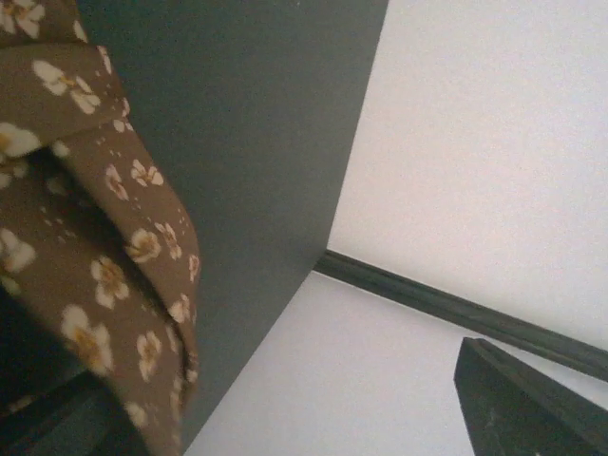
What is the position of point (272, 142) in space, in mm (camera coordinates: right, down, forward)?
(-17, -52, 221)

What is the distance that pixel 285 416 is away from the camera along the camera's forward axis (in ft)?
1.19

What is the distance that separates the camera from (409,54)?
45.0 centimetres

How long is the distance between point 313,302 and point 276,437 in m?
0.20

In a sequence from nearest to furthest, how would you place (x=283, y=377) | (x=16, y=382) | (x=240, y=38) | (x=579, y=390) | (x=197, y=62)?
(x=16, y=382), (x=197, y=62), (x=240, y=38), (x=283, y=377), (x=579, y=390)

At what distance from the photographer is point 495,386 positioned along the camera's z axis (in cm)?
7.8

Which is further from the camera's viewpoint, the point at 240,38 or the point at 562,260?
the point at 562,260

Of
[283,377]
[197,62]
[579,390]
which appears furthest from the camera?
[579,390]

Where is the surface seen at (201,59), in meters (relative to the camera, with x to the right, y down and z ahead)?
(-0.036, -0.063, 0.136)

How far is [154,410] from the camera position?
86 mm

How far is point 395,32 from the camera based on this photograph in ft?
1.46

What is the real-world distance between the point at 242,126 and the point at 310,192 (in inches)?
6.70

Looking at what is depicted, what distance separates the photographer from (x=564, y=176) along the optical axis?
0.44m

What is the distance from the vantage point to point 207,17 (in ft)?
0.43

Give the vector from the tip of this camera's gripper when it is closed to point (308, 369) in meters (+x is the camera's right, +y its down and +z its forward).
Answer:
(0.006, 0.125, 0.324)

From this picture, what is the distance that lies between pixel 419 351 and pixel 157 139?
44.9cm

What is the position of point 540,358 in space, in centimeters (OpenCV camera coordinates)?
(33.2, 17.9, 50.9)

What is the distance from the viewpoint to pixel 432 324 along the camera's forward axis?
53.4cm

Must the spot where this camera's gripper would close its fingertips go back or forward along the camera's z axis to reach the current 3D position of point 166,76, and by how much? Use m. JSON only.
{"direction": "forward", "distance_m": 0.027}

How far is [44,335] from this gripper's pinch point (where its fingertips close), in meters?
0.08

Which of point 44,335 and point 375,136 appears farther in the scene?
point 375,136

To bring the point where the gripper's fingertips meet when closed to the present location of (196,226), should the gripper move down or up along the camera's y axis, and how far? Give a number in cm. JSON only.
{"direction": "up", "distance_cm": 3.4}

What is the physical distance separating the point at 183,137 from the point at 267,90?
0.232 feet

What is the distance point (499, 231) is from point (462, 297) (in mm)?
116

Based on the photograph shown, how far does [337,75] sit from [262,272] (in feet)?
0.57

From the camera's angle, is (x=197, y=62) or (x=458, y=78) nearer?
(x=197, y=62)

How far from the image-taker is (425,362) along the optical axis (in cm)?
46.6
